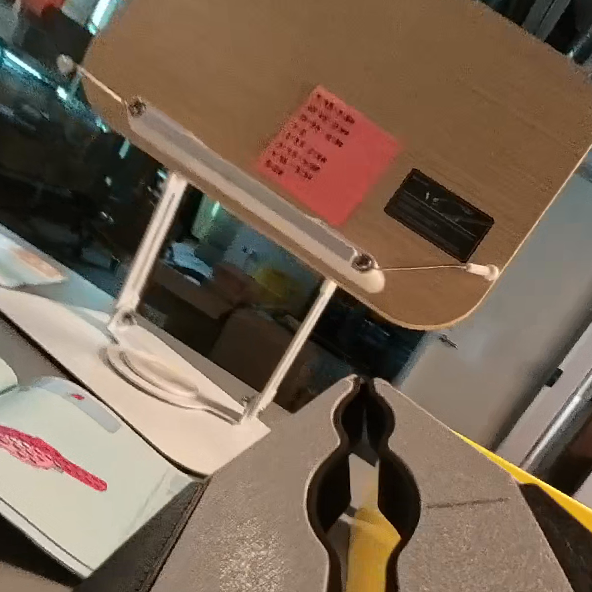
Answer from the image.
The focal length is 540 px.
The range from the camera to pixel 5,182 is 14 feet.
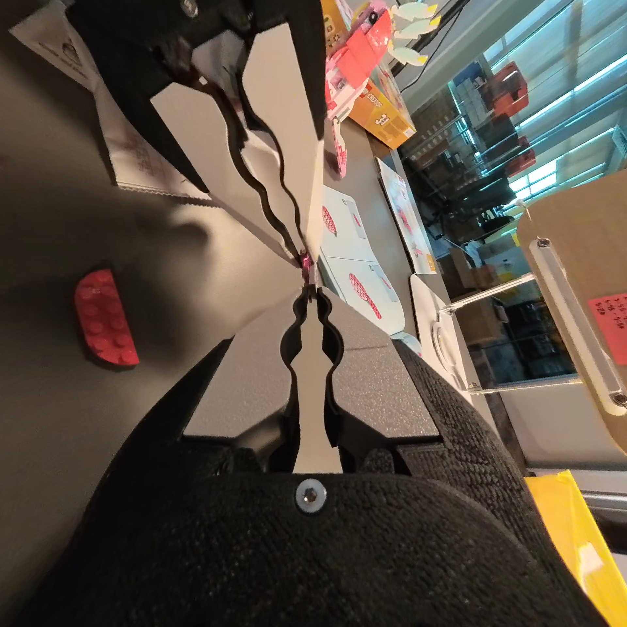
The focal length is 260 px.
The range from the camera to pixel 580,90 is 13 feet.
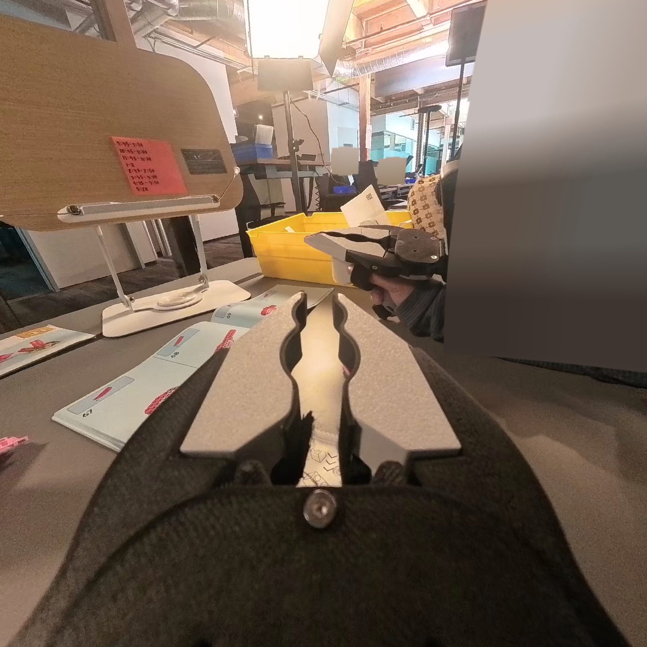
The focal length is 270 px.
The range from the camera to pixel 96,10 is 7 feet.
